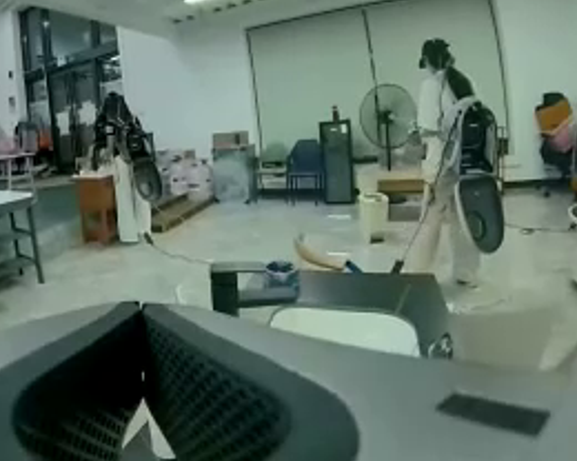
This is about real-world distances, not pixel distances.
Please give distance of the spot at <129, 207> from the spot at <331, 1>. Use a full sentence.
In the real scene, the spot at <129, 207> and the spot at <331, 1> are separated by 377.1 centimeters, point to point.
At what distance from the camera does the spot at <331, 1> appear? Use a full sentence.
The camera is separated from the spot at <331, 1> by 407.7 centimeters.
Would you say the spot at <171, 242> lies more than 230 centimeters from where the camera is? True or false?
True
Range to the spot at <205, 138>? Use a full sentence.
The estimated depth of the spot at <205, 138> from the camera is 485.1 centimeters.
